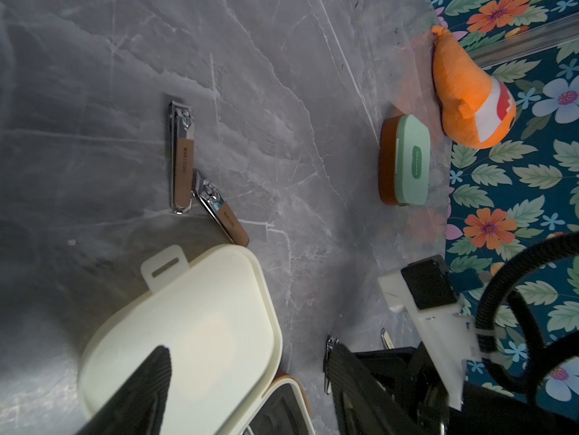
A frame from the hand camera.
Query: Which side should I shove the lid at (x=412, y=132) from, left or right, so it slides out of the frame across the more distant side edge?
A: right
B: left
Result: A
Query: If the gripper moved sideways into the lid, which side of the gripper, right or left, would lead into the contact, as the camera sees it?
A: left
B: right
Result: B
